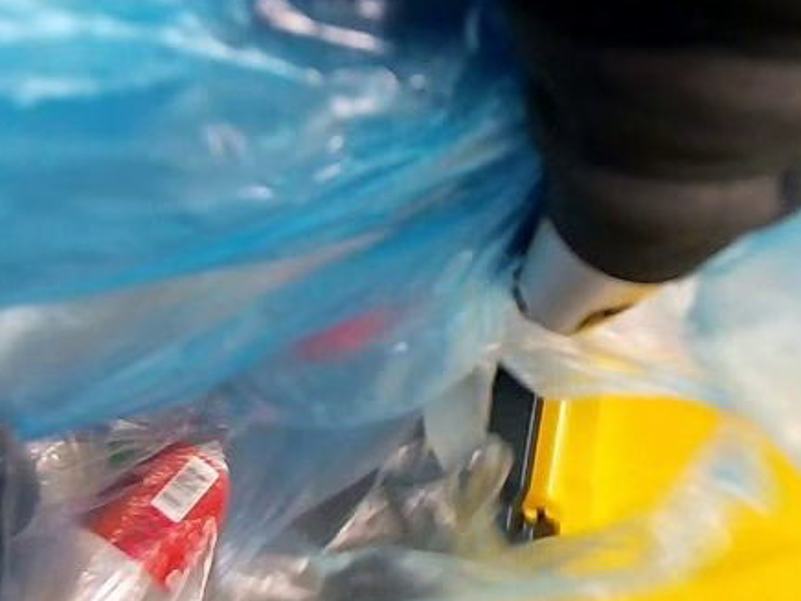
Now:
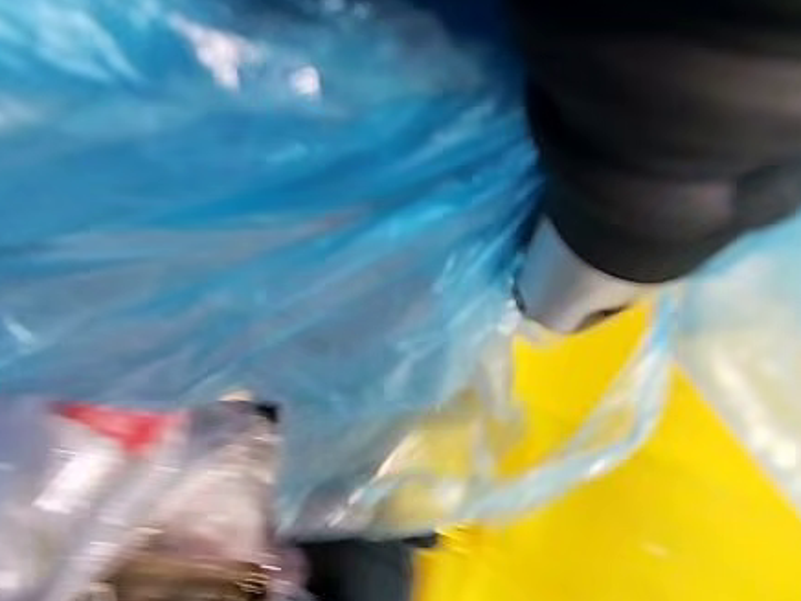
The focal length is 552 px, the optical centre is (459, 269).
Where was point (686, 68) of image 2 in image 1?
on the gripper
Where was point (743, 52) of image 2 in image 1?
on the gripper
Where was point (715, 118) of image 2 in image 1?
on the gripper
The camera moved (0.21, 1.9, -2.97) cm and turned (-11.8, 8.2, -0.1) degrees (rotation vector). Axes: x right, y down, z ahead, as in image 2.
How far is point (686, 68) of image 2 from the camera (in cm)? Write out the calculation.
Same point in image 1: it moves with the camera, so can't triangulate
Depth by eye ~ 6.5 cm
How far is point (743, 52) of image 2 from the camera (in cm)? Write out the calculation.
Same point in image 1: it moves with the camera, so can't triangulate
Depth by eye ~ 6.4 cm
